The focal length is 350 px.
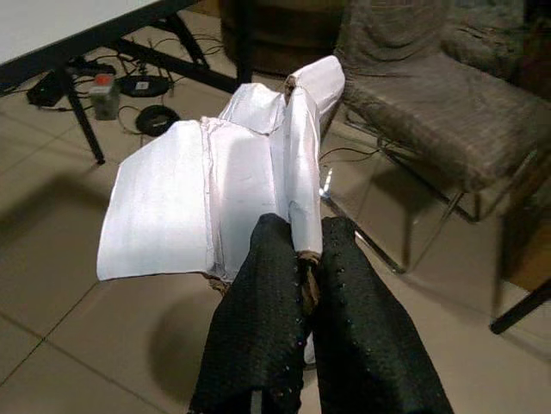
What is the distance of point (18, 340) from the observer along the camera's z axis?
75.9 centimetres

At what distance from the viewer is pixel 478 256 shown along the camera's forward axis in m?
0.975

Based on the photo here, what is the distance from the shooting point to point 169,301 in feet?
2.748

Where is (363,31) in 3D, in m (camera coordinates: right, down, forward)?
(0.194, -0.383, 0.776)

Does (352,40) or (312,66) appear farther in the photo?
(352,40)

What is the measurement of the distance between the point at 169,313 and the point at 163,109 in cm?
76.8

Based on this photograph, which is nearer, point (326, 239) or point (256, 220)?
point (326, 239)

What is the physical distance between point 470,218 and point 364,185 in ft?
1.082

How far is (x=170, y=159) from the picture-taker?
132 mm

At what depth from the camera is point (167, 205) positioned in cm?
12.1

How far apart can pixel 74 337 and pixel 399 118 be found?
85.1 centimetres

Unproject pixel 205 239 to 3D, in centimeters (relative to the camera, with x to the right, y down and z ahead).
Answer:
(-2.3, 1.2, 11.5)

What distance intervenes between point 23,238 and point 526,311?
1225mm

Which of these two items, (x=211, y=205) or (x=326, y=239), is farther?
(x=211, y=205)

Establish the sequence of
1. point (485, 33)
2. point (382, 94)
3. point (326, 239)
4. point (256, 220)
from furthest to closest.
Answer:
point (485, 33) → point (382, 94) → point (256, 220) → point (326, 239)

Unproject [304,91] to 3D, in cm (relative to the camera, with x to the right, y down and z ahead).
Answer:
(0.9, -3.5, 11.0)

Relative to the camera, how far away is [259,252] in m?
0.077

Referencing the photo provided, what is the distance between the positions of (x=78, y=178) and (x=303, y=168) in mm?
1146

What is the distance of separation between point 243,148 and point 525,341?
0.993 m

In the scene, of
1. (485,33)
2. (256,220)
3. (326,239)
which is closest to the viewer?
(326,239)

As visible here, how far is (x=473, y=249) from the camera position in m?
0.989

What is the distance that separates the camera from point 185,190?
0.409 ft

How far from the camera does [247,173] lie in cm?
12.4
